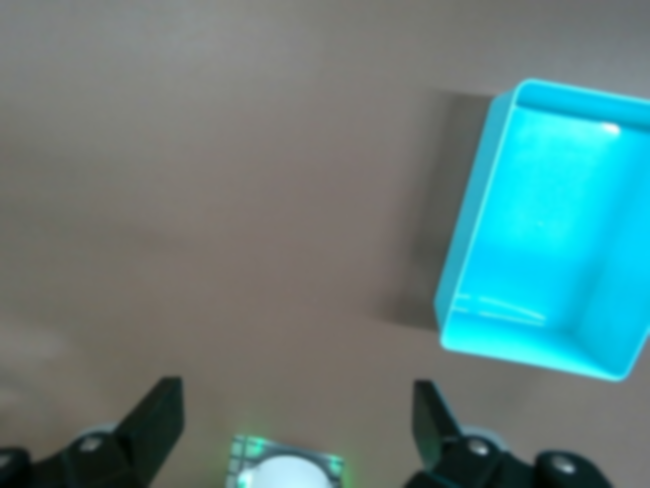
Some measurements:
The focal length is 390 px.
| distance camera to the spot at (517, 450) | 65.7 cm |
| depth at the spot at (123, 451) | 11.0 cm |
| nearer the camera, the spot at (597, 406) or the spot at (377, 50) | The spot at (377, 50) |
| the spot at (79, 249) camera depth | 59.5 cm |
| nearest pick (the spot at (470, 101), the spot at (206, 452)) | The spot at (470, 101) |
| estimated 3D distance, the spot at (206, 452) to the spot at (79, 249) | 41.4 cm |
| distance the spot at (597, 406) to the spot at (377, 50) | 63.6 cm |
